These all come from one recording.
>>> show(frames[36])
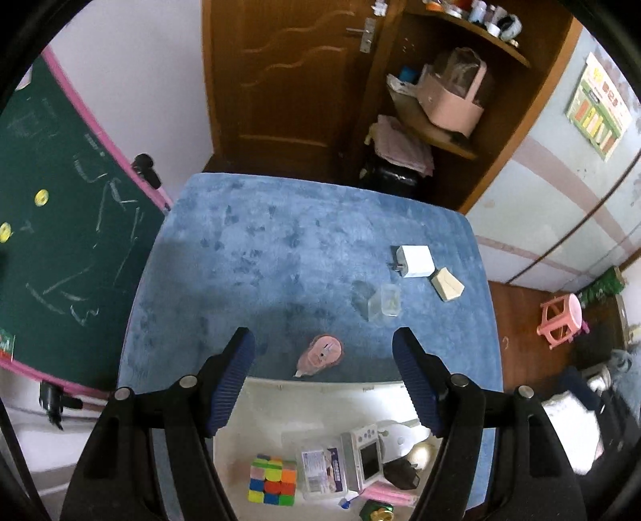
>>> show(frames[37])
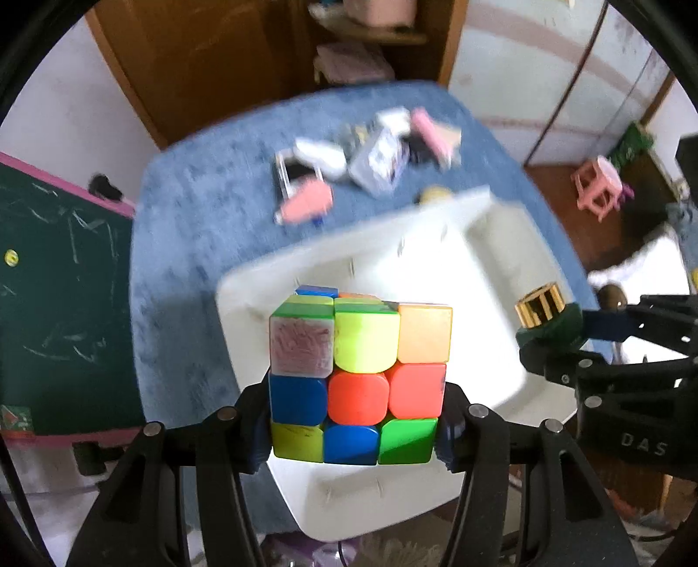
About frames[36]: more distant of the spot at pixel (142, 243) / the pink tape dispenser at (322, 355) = The spot at pixel (142, 243).
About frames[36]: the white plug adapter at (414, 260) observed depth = 0.400 meters.
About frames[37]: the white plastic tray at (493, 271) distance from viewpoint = 0.299 meters.
